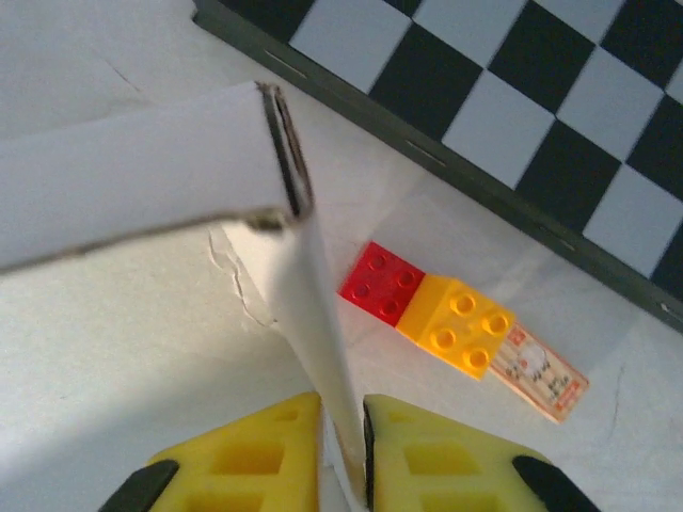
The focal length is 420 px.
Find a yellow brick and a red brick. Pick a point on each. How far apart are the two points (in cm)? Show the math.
Yellow brick: pixel (461, 323), depth ≈ 17.2 cm
Red brick: pixel (379, 283), depth ≈ 20.7 cm
Offset in the image plane ≈ 3.3 cm
Depth offset = 20.7 - 17.2 = 3.5 cm
Distance = √(offset in the image plane² + depth offset²) = √(3.3² + 3.5²) = 4.8 cm
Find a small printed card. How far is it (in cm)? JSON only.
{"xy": [538, 373], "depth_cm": 22.0}
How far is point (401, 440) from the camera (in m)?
0.070
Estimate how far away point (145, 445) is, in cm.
21.3
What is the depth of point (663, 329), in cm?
24.2
